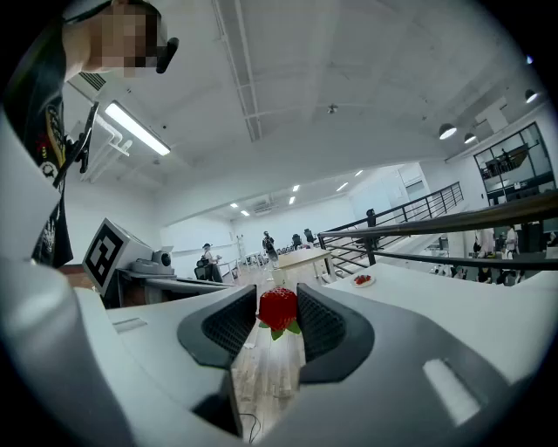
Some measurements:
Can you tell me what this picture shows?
It is a wide-angle view from a gripper in a large white room, with a piece of red fruit between its jaws, white tables, a dark railing and several people around.
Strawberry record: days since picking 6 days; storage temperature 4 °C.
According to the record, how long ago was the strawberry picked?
The strawberry was picked 6 days ago.
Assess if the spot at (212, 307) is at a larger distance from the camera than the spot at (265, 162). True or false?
false
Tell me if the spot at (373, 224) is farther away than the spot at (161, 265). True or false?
true
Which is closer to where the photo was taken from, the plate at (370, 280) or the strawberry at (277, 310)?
the strawberry
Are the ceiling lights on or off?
They are on.
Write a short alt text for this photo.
A gripper holds a red strawberry between its dark jaws in a bright, white-walled room.
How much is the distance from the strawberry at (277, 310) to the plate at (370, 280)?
2.7 feet
